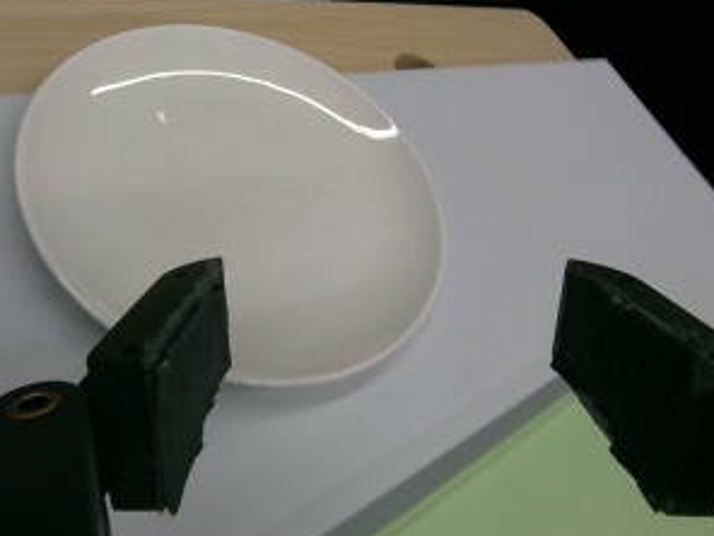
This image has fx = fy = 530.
Prompt: What's the z-distance of the plate seen at (235, 201) from the camera?
Response: 0.258 m.

Prompt: Any idea how far the plate seen at (235, 201) is from the spot at pixel (543, 131)?
Response: 0.279 m.

Prompt: I want to know how far the spot at pixel (440, 18) is from the camera.
Response: 0.481 m.

Prompt: If I'm looking through this camera, how far away is the spot at pixel (486, 92)?
Response: 0.412 m.

Prompt: What's the depth to the spot at pixel (312, 373)?
Response: 0.225 m.

Prompt: how far apart the spot at pixel (312, 373) and the spot at pixel (440, 18)
Response: 0.389 m.

